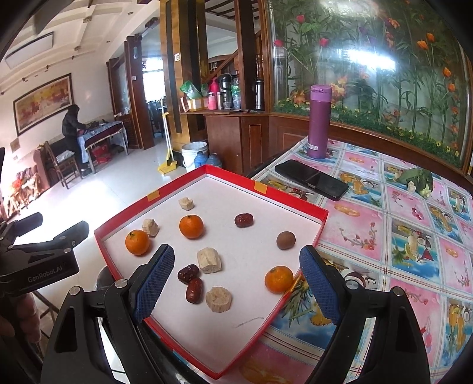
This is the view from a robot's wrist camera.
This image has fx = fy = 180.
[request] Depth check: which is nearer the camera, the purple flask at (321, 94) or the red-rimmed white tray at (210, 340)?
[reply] It looks like the red-rimmed white tray is nearer.
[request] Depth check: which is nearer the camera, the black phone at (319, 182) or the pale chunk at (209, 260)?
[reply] It looks like the pale chunk is nearer.
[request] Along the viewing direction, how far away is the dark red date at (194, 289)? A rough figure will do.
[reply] Depth: 17 centimetres.
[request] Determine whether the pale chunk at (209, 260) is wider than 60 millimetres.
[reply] no
